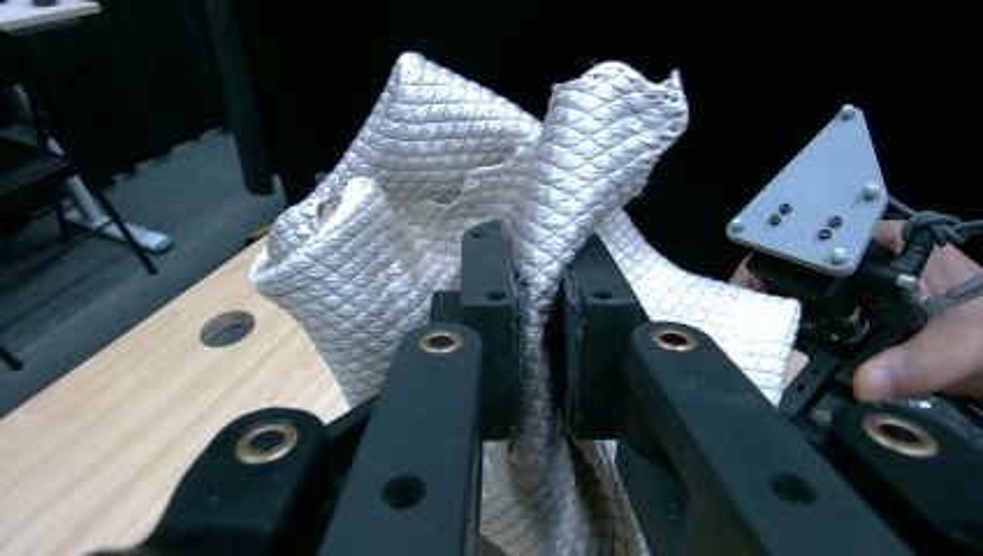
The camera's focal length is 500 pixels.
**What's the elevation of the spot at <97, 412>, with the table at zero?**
~0.000 meters

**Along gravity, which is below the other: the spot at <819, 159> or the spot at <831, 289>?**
The spot at <831, 289>

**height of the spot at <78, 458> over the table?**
~0.000 meters

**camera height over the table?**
~0.316 meters

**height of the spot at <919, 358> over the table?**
~0.166 meters

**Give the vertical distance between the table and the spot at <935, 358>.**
~0.167 meters

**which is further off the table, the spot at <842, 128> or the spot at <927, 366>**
The spot at <842, 128>

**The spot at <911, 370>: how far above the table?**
~0.163 meters

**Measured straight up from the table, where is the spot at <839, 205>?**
~0.217 meters

